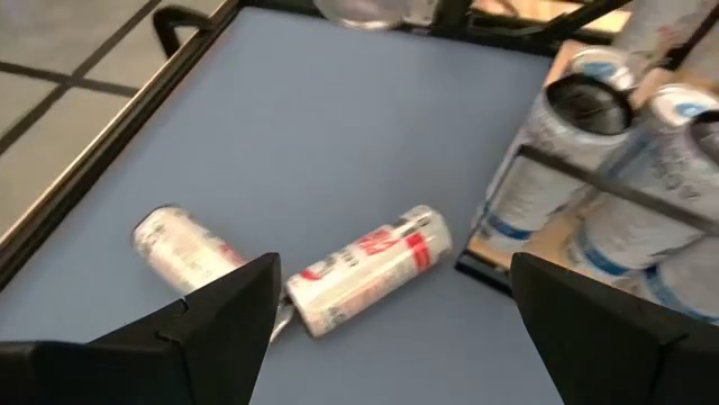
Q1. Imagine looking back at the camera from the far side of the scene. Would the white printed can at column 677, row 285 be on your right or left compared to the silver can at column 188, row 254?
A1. left

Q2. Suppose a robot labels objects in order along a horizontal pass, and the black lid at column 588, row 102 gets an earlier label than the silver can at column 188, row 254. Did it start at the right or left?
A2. right

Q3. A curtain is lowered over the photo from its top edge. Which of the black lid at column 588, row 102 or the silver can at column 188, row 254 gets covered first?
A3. the black lid

